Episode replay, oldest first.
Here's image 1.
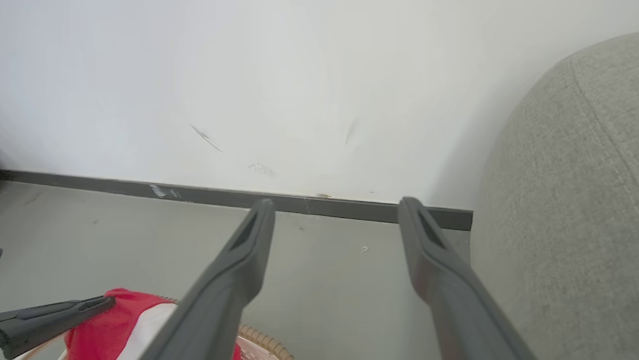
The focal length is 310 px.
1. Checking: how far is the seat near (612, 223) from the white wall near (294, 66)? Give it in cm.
Approx. 33.9 centimeters.
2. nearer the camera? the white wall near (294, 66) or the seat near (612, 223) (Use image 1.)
The seat.
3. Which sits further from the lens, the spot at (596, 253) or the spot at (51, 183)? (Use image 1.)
The spot at (51, 183).
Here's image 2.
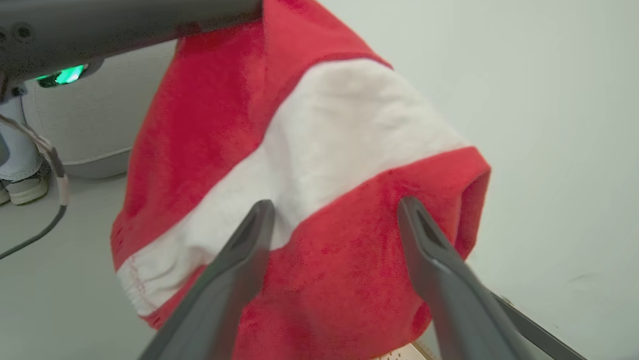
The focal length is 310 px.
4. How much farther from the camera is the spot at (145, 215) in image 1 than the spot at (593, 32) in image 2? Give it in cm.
29.8 centimeters.
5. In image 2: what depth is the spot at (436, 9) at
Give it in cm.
Approx. 53.7 centimeters.
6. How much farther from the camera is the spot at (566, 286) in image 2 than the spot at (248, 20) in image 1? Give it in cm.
12.0 centimeters.
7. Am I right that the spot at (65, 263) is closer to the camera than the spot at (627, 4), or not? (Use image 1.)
No.
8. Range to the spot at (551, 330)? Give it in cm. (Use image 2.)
Approx. 52.5 centimeters.
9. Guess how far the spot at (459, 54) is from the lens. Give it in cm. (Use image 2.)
Approx. 52.7 centimeters.
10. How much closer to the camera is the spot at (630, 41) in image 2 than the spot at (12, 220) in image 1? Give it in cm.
40.8 centimeters.
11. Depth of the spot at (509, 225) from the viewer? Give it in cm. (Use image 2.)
Approx. 53.7 centimeters.
